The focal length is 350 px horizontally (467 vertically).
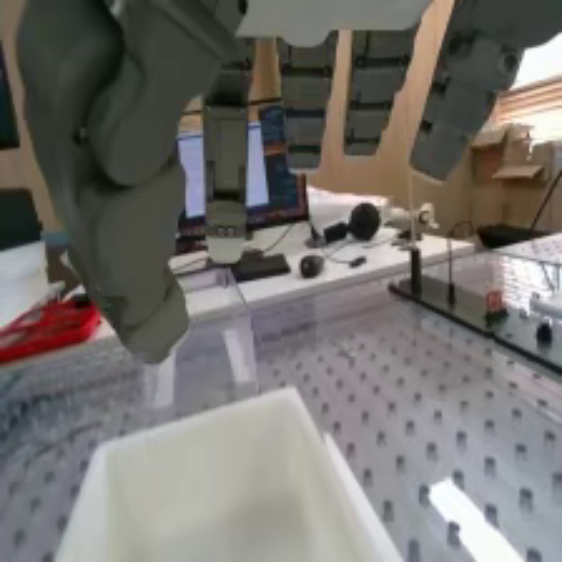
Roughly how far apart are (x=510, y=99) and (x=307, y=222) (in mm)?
2828

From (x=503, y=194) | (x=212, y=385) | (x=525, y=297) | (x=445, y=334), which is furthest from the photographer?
(x=503, y=194)

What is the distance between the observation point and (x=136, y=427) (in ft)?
1.02

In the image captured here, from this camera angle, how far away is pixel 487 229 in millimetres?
2583

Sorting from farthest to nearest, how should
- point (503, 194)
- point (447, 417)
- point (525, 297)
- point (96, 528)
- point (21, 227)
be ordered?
1. point (503, 194)
2. point (21, 227)
3. point (525, 297)
4. point (447, 417)
5. point (96, 528)

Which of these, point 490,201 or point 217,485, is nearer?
point 217,485

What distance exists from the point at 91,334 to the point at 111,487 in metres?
0.66

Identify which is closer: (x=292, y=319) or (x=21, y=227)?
(x=292, y=319)

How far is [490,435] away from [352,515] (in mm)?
167

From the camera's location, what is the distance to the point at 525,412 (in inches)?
10.05

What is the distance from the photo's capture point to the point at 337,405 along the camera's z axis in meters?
0.30

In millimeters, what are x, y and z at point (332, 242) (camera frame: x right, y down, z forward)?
(174, -103, 1251)

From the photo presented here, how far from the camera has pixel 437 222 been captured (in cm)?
320.2

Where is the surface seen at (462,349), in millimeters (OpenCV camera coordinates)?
(182, 54, 348)

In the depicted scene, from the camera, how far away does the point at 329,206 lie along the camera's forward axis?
1288 millimetres

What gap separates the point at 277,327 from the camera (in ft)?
1.54

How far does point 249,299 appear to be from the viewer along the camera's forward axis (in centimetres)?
83.3

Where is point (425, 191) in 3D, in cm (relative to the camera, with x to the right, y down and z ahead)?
(127.6, -60.1, 310.9)

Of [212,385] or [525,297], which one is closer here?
[212,385]

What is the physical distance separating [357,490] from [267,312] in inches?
13.21

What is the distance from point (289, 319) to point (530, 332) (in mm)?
282

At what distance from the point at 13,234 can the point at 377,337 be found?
1.21 meters

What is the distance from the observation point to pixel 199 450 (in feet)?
0.62
